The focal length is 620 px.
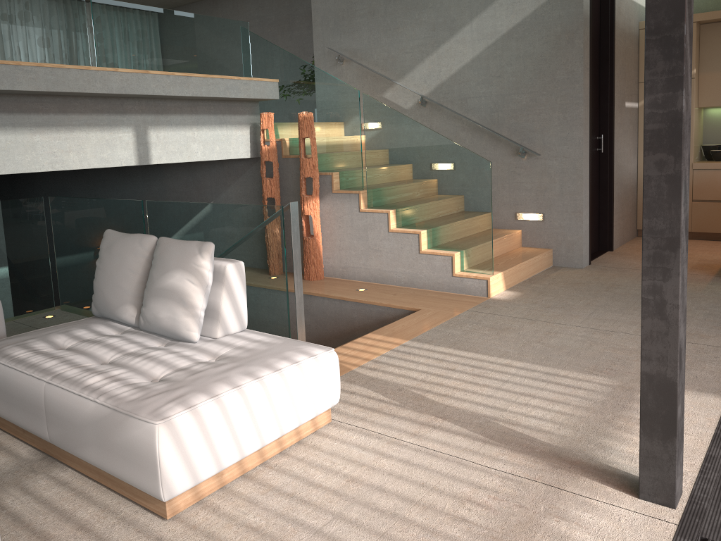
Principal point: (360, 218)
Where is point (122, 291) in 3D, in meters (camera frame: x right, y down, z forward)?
(-1.28, 0.40, 3.35)

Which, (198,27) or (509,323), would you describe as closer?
(509,323)

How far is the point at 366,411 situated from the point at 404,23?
4.95m

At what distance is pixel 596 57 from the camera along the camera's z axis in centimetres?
653

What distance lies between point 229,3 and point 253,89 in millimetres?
7185

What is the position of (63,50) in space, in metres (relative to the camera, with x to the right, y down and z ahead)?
(-2.25, -1.27, 4.71)

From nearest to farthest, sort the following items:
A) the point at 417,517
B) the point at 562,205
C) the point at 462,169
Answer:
the point at 417,517
the point at 462,169
the point at 562,205

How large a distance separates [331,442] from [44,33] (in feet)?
12.1

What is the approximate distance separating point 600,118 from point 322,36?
3392 millimetres

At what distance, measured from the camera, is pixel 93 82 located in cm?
469

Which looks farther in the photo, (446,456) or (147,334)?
(147,334)

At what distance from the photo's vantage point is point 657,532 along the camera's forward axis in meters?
2.07

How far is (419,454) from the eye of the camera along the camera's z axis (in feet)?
8.67

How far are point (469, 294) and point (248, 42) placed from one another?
10.7 feet

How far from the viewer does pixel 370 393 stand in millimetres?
3303

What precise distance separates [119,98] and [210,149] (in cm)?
103

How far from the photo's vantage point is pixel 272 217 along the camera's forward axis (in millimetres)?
3637

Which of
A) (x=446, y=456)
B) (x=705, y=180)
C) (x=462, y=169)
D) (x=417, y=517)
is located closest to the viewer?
(x=417, y=517)

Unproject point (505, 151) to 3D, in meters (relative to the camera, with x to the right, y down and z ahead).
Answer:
(1.49, -0.68, 6.37)

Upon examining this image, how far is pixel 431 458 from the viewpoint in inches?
102

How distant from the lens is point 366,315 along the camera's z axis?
5.22 metres

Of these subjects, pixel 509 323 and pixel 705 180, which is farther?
pixel 705 180

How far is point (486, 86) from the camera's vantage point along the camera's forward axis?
6.41m
